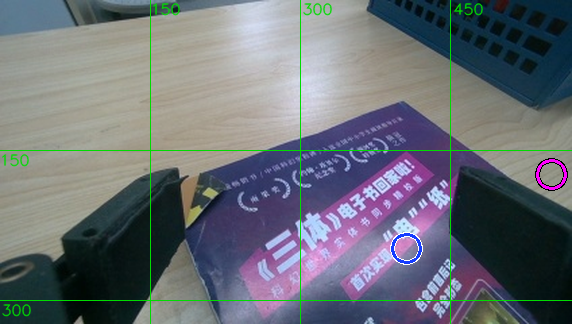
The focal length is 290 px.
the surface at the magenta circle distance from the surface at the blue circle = 16.0 cm.
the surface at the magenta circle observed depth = 21.8 cm.
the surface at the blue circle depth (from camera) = 14.5 cm.
